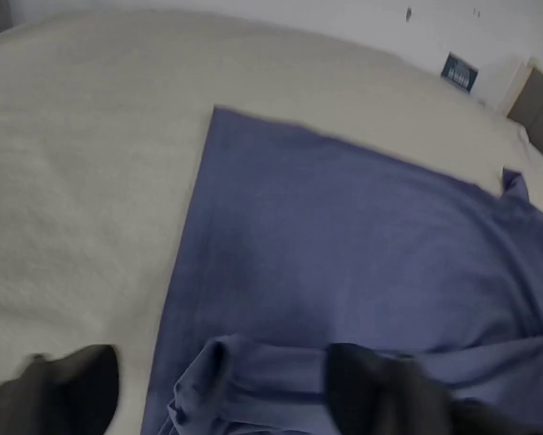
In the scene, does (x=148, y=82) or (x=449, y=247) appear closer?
(x=449, y=247)

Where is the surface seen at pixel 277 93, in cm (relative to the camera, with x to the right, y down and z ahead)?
(1.2, -16.7, 34.3)

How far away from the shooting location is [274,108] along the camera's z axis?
0.314 metres

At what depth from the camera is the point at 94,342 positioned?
0.127 meters

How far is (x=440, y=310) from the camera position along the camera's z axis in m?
0.204

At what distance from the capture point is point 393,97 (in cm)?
46.2

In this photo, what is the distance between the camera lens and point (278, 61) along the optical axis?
43.1 cm

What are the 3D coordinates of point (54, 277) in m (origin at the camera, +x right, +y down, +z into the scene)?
(-0.147, 0.041, 0.140)

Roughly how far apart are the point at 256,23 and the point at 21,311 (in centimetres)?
84.6

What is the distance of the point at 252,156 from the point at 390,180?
0.510ft

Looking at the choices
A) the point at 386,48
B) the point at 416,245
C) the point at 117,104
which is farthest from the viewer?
the point at 386,48

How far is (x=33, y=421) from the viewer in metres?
0.031

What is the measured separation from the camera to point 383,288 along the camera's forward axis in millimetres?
203

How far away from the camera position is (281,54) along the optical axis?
464 mm

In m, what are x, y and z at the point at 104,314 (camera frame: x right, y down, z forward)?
(-0.103, 0.061, 0.139)

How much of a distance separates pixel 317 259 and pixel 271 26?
0.754 m

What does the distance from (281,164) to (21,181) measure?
25.1 centimetres

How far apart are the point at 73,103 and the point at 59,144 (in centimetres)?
8.6

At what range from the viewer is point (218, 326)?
0.155 m

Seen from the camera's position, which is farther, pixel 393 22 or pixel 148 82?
pixel 393 22

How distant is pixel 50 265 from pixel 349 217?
24.5 centimetres

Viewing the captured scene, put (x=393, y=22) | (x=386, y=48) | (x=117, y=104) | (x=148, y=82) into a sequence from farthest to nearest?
(x=386, y=48), (x=393, y=22), (x=148, y=82), (x=117, y=104)

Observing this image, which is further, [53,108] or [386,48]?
[386,48]
